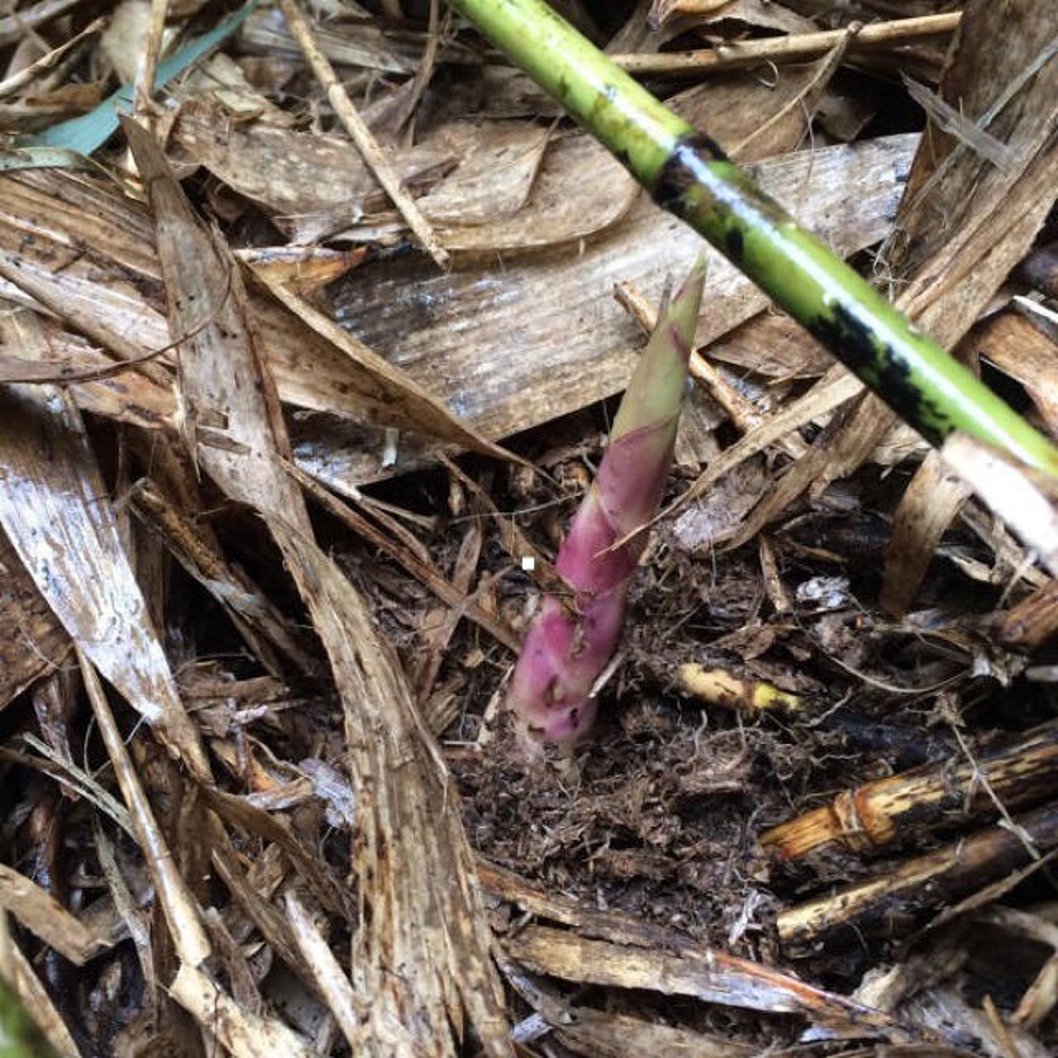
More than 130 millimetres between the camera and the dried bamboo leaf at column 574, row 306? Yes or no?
yes
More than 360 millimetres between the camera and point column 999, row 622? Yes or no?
no
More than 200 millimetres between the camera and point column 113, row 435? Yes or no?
yes
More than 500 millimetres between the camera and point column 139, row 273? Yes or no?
no
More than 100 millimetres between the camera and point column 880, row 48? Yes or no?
yes
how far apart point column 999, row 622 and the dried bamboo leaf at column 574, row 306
9.5 centimetres
